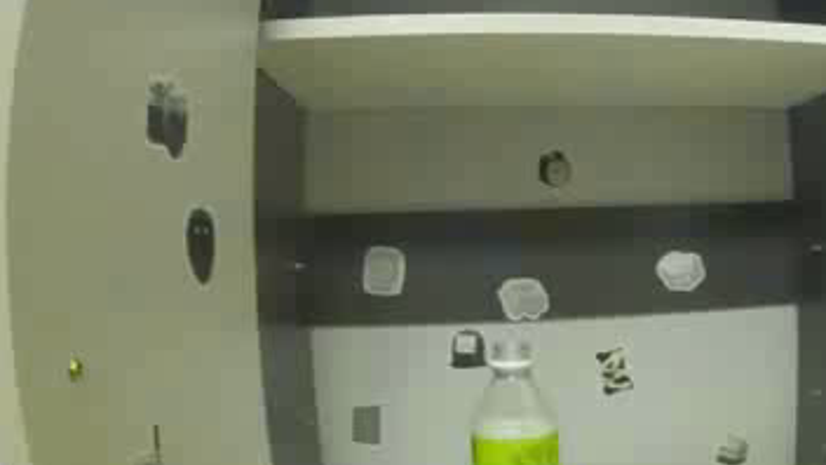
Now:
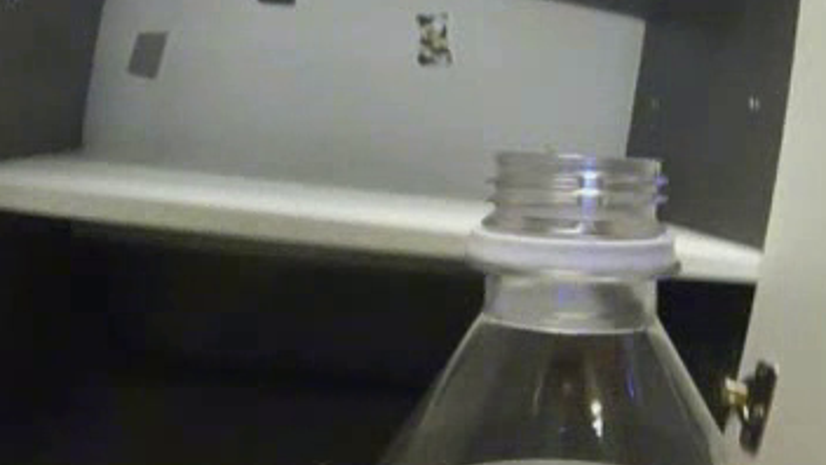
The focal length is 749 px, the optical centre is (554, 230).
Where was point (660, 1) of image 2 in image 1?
[807, 286]
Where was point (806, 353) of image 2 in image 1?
out of view
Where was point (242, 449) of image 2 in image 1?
out of view
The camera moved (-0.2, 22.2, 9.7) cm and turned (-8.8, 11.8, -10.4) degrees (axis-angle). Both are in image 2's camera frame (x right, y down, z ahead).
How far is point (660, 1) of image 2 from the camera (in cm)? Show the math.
Same point in image 1: (807, 286)
Lens distortion: too large to triangulate
Depth ≈ 65.3 cm
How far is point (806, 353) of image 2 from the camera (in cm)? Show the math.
Same point in image 1: out of view, so can't triangulate
Depth ≈ 38.5 cm
